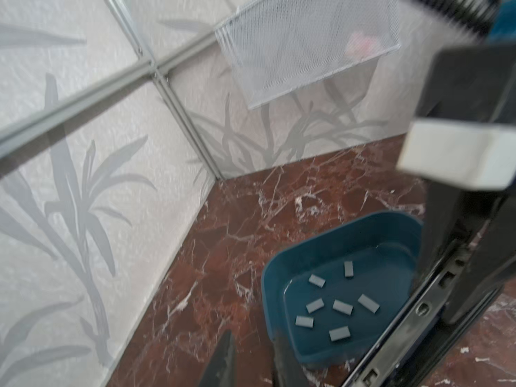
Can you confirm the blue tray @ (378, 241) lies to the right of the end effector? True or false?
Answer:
True
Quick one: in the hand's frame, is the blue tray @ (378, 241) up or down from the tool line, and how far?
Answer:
13.5 centimeters down
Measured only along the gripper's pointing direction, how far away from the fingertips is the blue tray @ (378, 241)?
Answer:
26.2 centimeters
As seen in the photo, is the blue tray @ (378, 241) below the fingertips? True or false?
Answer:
False
